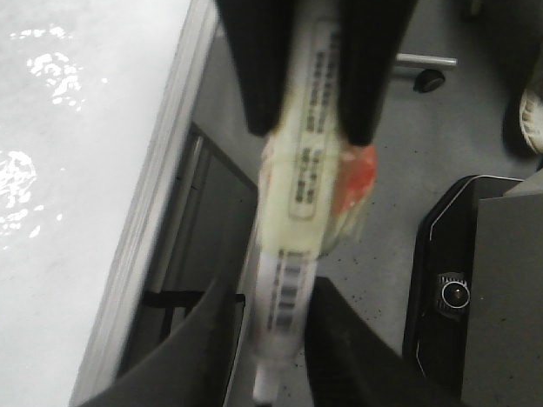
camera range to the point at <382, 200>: 1037 millimetres.
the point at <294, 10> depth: 83 millimetres.
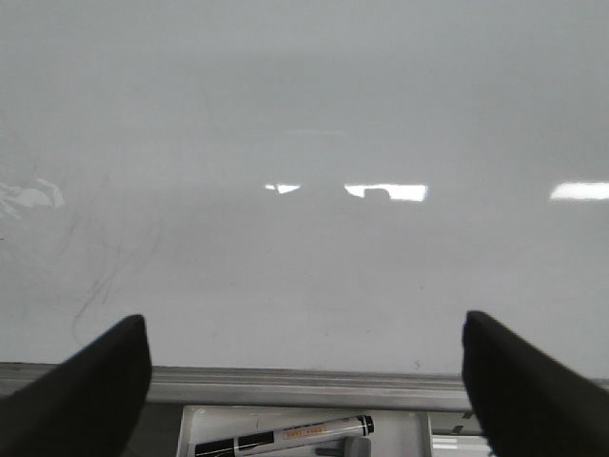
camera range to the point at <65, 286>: 249 millimetres.
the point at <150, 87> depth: 230 millimetres.
